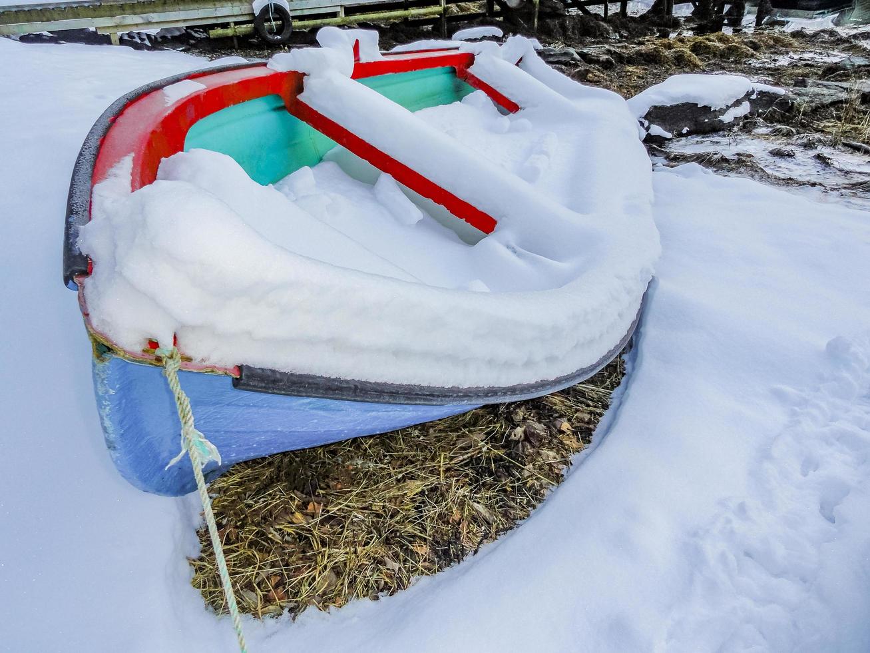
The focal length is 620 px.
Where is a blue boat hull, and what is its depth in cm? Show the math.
Location: (223, 422)
Opposite edges: (104, 422), (474, 406)
Size in pixels = √((474 - 104)² + (422 - 406)²) = 370 px
Actual size ≈ 104.7 cm
Distance = focal length · actual size / size in pixels = 620 · 104.7 / 370 = 175.4 cm
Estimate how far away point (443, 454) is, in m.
2.443
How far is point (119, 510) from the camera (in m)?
2.069
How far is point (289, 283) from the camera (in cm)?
151.9
